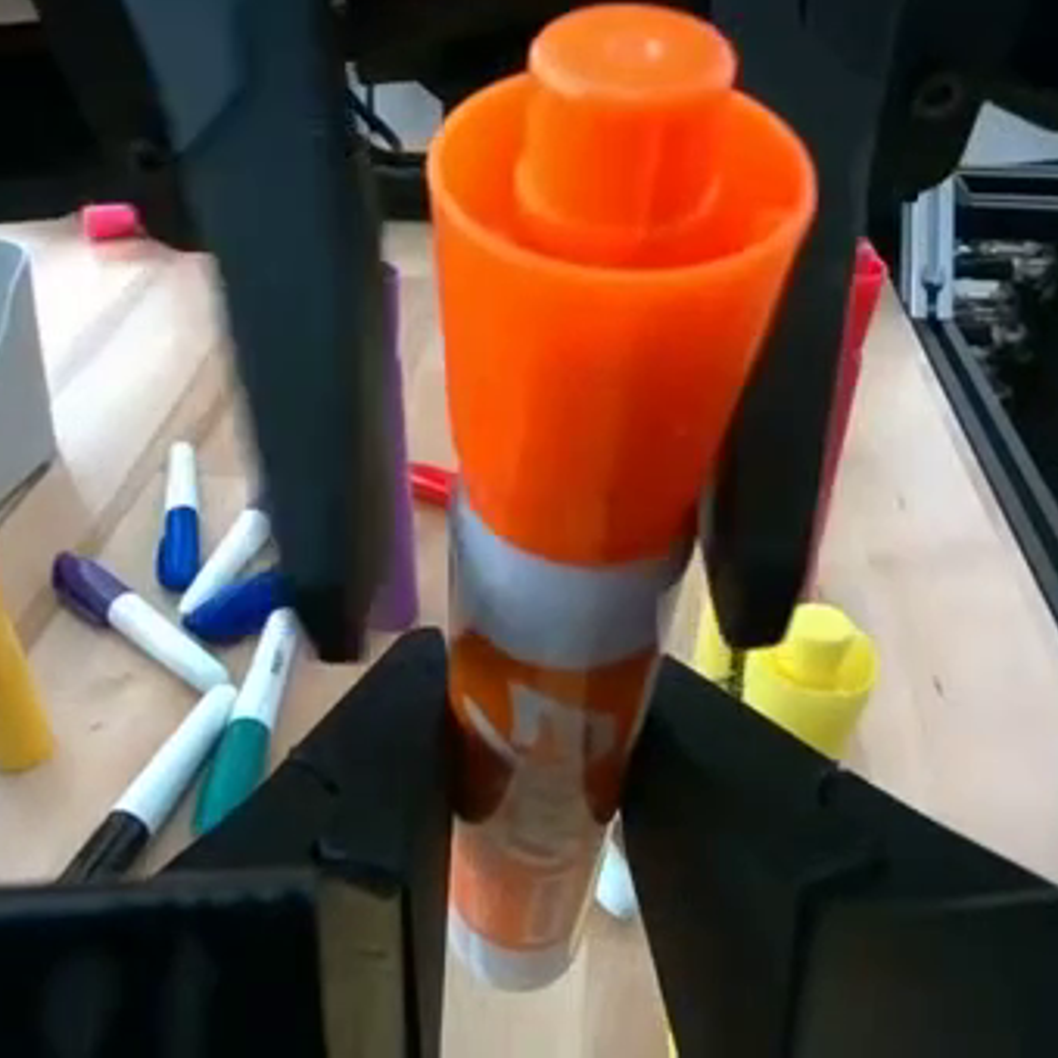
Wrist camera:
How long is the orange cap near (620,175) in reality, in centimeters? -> Roughly 3.2 cm at its longest.
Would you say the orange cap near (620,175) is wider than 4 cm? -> no
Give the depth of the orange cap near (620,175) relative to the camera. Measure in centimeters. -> Approximately 5.0 cm.
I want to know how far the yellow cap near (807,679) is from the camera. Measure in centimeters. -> 14.2 cm.
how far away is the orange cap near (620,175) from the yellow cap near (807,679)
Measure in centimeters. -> Approximately 10.9 cm.
